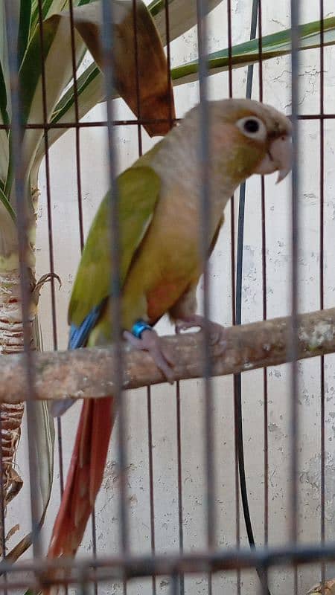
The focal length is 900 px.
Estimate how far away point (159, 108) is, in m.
0.521
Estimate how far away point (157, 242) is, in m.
0.427
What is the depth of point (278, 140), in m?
0.421
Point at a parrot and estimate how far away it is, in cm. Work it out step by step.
Location: (155, 266)
Edge pixels: (48, 556), (234, 99)
Span in the image = √((234 − 48)² + (556 − 99)²) = 493 px
Real span ≈ 23.5 cm
Distance = focal length × real span ÷ span in the image = 900 × 23.5 ÷ 493 = 42.9 cm
